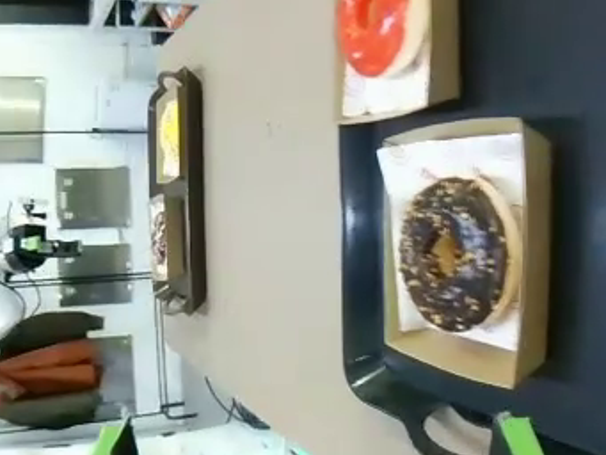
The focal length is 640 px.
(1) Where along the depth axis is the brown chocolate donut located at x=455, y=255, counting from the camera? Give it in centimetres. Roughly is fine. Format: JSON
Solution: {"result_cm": 38}
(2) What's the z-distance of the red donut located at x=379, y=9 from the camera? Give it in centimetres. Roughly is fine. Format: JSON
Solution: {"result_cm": 44}
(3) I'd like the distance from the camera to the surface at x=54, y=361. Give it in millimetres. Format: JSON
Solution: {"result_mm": 3996}
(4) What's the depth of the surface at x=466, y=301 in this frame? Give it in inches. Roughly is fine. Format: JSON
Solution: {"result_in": 15}
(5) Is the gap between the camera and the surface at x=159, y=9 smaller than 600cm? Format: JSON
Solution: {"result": true}
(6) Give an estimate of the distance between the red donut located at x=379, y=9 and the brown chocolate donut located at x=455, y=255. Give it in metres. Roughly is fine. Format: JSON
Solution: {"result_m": 0.18}
